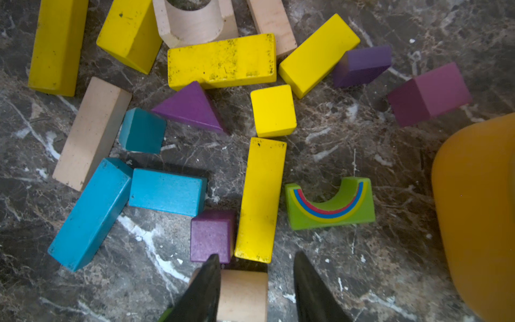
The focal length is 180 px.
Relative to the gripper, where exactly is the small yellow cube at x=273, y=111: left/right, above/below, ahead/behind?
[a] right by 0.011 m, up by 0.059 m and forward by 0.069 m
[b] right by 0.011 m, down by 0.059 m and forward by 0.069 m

a

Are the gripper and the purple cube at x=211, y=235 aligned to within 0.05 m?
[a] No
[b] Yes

b

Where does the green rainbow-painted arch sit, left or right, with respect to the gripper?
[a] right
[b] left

a

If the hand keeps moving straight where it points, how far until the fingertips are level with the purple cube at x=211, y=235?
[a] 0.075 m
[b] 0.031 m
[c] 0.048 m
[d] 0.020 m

b

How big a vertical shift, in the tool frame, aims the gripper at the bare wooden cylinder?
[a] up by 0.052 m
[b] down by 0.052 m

b

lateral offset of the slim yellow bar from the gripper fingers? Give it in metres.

Right by 0.002 m.

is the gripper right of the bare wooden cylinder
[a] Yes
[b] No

a

